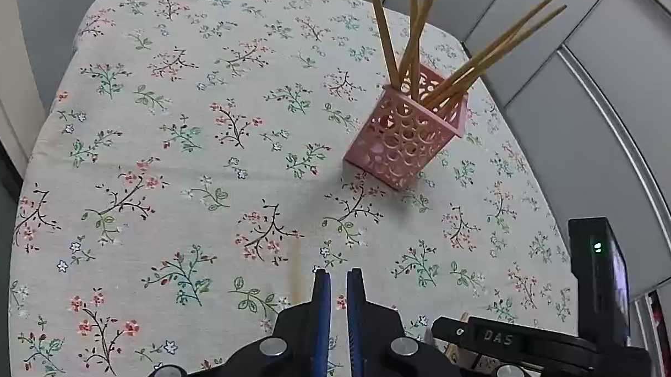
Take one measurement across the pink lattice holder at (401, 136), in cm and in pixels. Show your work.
Real size: about 6.8 cm
Edges: (374, 109), (441, 148)
Size in pixels = sqrt((441 - 374)^2 + (148 - 109)^2) = 78 px
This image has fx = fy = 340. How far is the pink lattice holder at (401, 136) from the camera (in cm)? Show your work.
Distance = focal length * real size / size in pixels = 340 * 6.8 / 78 = 29.6 cm
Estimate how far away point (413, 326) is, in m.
0.269
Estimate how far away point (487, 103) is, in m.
0.521
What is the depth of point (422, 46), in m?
0.537
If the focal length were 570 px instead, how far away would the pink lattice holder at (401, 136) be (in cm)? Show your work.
Distance = focal length * real size / size in pixels = 570 * 6.8 / 78 = 49.7 cm
